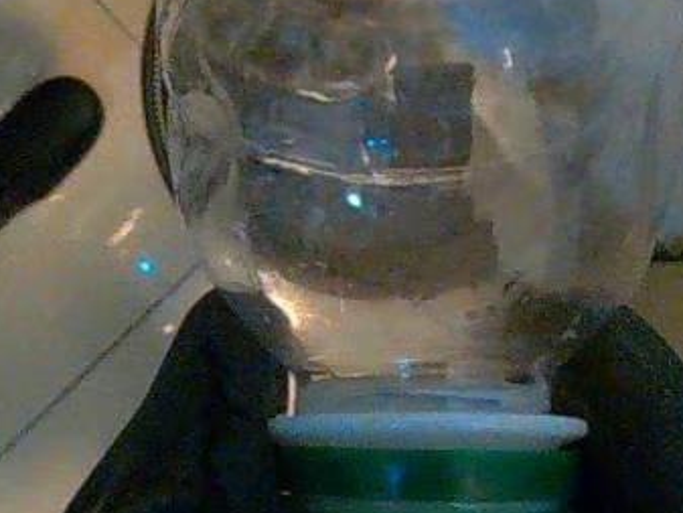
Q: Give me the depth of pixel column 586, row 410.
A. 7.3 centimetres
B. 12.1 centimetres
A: A. 7.3 centimetres
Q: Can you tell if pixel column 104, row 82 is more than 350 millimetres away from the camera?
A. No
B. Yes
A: B. Yes
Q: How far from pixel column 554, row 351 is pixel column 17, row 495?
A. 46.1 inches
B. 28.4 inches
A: B. 28.4 inches
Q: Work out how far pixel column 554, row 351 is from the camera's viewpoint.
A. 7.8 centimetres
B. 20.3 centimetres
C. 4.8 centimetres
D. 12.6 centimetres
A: A. 7.8 centimetres
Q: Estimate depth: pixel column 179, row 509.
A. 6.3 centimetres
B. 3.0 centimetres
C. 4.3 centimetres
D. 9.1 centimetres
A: A. 6.3 centimetres
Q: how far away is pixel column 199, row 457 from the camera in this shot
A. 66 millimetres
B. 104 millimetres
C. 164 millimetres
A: A. 66 millimetres
